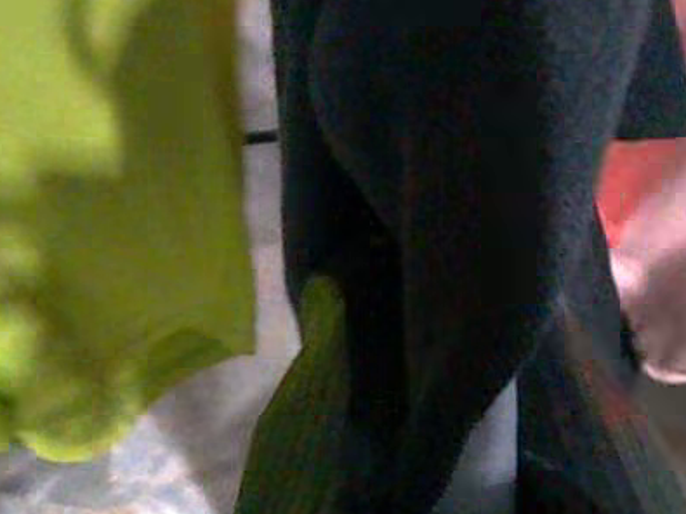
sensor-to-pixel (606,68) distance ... 54 mm
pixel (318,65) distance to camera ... 69 mm
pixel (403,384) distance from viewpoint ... 67 mm
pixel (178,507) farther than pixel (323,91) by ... 672 mm
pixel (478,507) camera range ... 65 mm
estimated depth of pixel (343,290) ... 79 mm
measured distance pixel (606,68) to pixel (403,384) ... 33 mm
